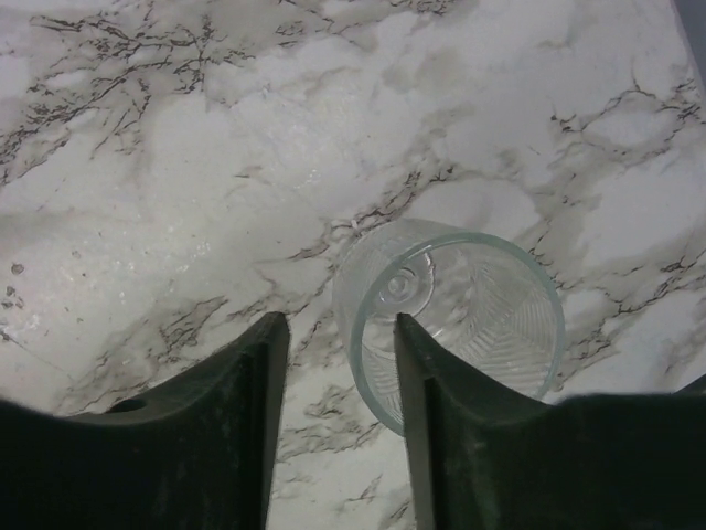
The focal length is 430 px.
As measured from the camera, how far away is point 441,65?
8.89 inches

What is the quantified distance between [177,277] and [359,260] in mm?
96

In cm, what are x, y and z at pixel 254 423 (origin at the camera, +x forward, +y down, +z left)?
(9.4, 3.4, 2.2)

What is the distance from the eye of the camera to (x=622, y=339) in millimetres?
271

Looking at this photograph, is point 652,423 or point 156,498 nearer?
point 652,423

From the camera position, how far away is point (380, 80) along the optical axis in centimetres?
22.2

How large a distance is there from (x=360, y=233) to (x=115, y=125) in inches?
5.20

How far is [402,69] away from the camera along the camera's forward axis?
0.223 metres

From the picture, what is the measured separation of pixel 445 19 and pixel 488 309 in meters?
0.158

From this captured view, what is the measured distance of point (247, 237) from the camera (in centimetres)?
22.6

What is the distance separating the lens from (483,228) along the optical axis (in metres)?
0.244

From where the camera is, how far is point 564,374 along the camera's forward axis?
0.881 feet

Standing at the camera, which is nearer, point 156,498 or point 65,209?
point 156,498

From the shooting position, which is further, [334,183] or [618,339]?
[618,339]

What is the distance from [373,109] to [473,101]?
55mm

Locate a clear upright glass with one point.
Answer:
(474, 304)

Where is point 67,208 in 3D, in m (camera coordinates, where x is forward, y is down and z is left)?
(0.211, -0.030, 0.142)

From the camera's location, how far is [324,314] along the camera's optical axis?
0.239 m
